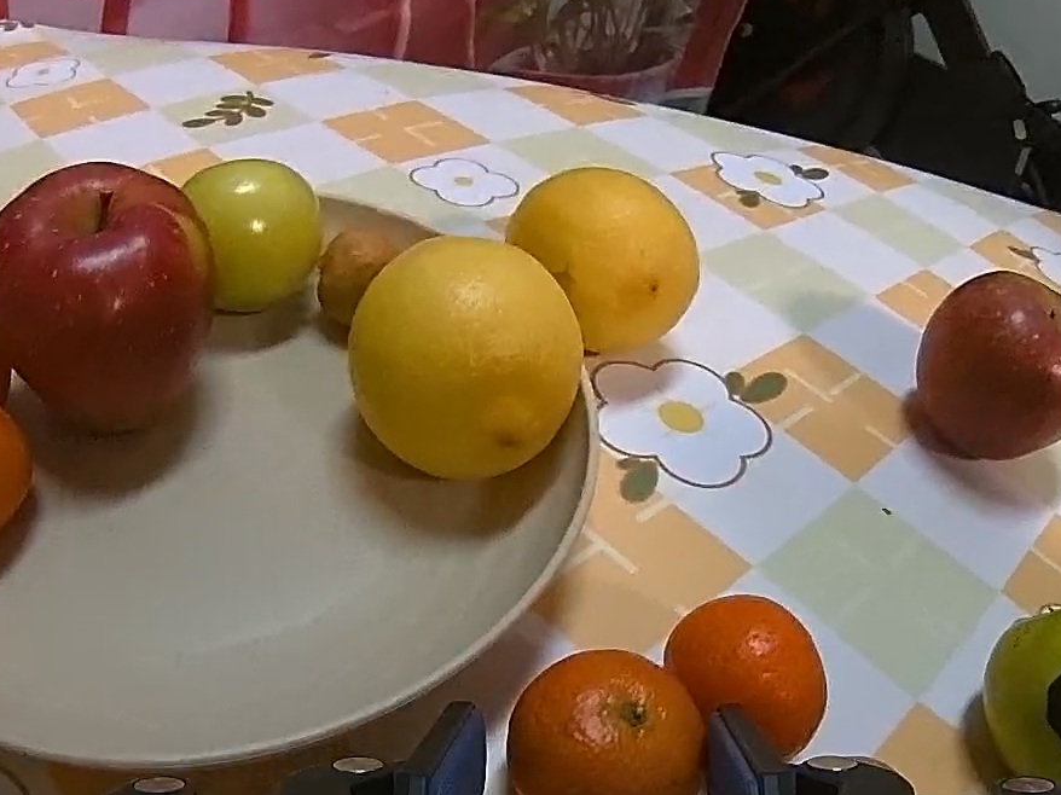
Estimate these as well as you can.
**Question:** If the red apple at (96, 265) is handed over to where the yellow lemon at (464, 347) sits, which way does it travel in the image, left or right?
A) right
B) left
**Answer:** A) right

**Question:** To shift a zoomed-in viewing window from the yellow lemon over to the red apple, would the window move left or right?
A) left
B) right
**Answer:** A) left

